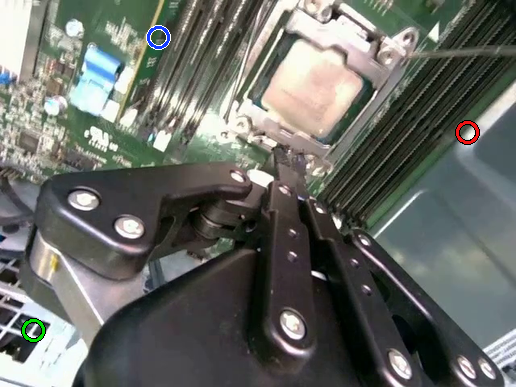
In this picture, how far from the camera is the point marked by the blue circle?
14.3 cm

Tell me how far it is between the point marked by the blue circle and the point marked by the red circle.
17.5 cm

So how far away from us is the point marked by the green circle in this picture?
20.2 cm

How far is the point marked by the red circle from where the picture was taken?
18.4 cm

